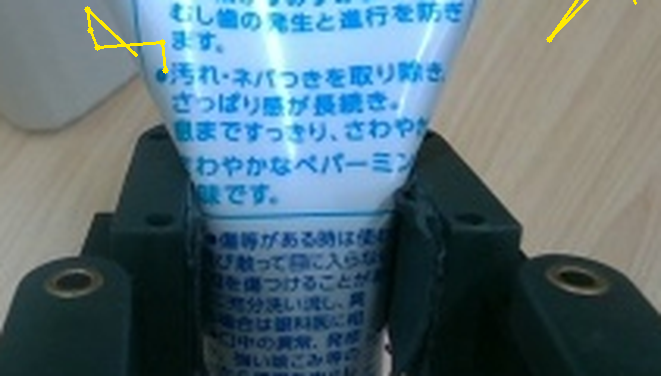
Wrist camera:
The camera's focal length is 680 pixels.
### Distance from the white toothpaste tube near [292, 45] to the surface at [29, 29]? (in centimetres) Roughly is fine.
16 centimetres.

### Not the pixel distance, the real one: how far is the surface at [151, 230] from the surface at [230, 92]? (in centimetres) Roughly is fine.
2 centimetres.

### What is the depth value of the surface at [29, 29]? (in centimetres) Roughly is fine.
21 centimetres.

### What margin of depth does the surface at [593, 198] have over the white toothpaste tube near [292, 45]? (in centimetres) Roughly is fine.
17 centimetres.

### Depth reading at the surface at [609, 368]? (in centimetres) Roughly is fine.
7 centimetres.

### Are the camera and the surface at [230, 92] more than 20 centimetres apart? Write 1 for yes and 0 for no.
0

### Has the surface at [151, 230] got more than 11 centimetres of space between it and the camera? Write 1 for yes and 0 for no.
0

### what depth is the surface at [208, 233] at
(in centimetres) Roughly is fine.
9 centimetres.

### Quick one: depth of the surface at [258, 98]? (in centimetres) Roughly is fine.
9 centimetres.

